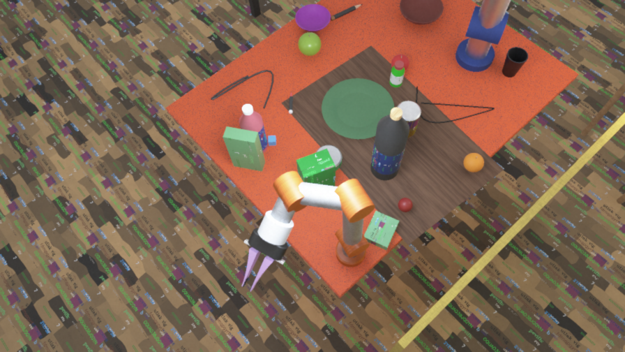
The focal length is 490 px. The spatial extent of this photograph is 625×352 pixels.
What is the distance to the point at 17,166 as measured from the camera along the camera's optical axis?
99.06 inches

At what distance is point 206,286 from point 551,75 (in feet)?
5.321

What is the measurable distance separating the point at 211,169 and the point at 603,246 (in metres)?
1.875

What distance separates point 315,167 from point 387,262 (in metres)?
1.015

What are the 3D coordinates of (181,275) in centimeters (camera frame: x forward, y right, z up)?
(223.9, -59.6, -45.0)

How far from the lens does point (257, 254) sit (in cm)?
116.3

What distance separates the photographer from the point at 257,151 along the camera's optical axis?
1444 mm

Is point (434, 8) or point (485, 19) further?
point (434, 8)

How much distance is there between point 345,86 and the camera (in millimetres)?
1672

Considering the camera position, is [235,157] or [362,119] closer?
[235,157]

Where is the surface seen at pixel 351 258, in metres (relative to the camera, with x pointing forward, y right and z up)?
(1.384, 0.110, -0.230)

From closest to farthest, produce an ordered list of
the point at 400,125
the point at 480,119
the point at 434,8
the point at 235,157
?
1. the point at 400,125
2. the point at 235,157
3. the point at 480,119
4. the point at 434,8

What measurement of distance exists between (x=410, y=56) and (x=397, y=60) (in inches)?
3.81

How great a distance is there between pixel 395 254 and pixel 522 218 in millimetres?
1061

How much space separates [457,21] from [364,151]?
64.7 centimetres

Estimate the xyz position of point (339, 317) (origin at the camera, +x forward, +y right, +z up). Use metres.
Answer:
(2.135, 0.116, -0.610)

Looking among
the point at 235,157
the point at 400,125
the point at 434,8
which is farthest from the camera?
the point at 434,8

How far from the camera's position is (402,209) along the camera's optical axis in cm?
144.9

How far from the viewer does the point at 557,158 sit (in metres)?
2.439

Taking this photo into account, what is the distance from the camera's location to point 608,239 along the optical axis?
7.380 ft

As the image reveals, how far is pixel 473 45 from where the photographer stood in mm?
1628

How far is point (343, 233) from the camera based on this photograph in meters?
1.246

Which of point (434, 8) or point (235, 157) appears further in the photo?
point (434, 8)
